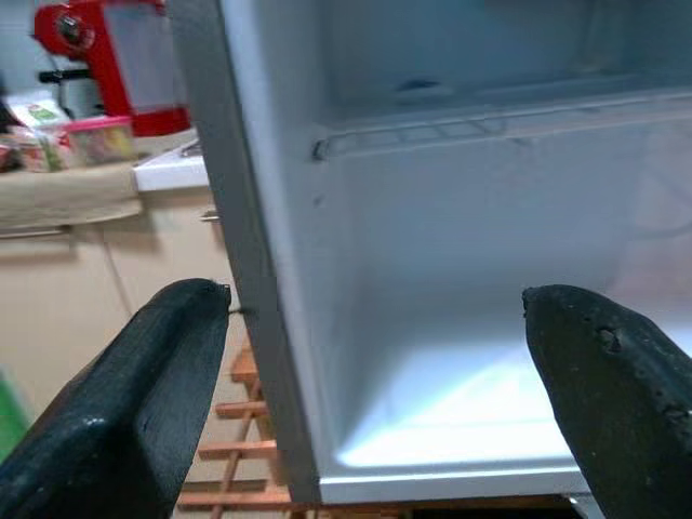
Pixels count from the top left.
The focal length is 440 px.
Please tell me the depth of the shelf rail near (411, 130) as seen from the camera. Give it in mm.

I'd estimate 338 mm.

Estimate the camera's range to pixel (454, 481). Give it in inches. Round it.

12 in.

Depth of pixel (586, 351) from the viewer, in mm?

76 mm.

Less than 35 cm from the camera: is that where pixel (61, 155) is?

nope

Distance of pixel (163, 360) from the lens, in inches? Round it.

Around 3 in.

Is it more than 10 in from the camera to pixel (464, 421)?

yep

